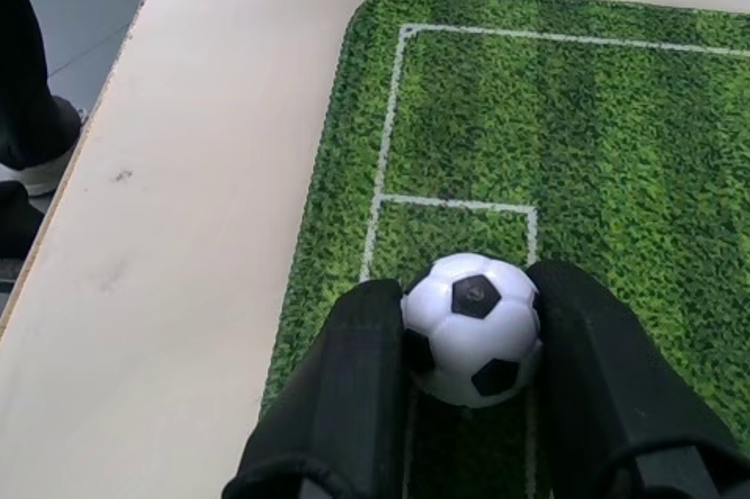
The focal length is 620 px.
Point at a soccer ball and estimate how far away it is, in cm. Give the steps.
Pixel: (473, 327)
Endpoints: (466, 252), (476, 407)
Size in pixels = sqrt((476 - 466)^2 + (407 - 252)^2) = 155 px
Real size: about 2.1 cm
Depth = focal length * real size / size in pixels = 620 * 2.1 / 155 = 8.4 cm
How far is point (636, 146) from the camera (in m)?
0.123
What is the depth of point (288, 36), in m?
0.137
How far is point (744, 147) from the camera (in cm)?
12.3
